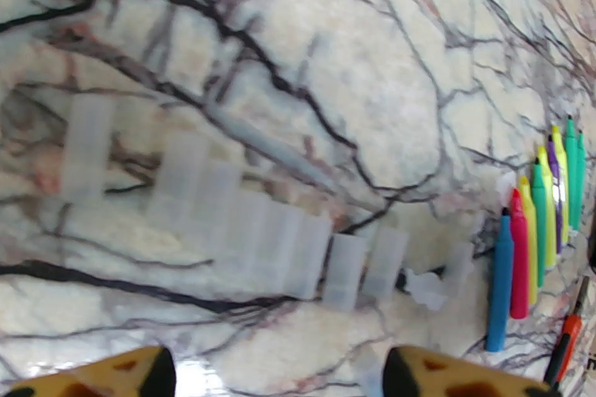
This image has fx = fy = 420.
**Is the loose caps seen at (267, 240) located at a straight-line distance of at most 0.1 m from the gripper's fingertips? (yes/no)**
Yes.

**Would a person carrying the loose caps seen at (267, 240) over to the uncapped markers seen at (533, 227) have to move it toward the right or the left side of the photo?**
Right.

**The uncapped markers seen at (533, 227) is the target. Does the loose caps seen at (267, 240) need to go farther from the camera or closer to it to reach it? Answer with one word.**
Farther.

